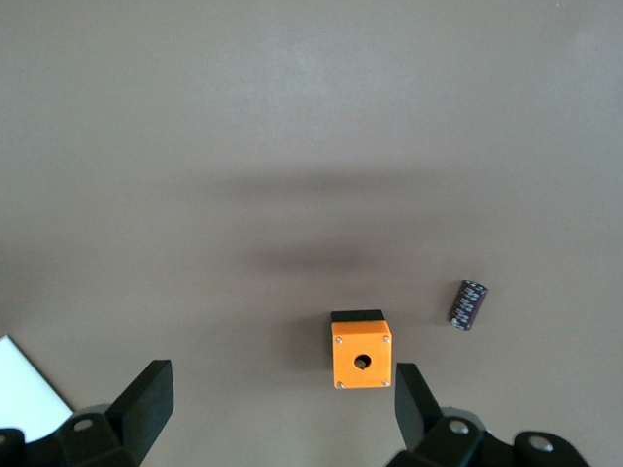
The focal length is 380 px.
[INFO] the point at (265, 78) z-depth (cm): 44.0
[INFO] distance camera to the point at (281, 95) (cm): 44.5
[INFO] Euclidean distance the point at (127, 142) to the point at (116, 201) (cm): 7.6
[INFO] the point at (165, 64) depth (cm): 43.5
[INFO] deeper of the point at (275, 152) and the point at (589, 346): point at (589, 346)
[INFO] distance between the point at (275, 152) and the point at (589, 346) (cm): 52.0
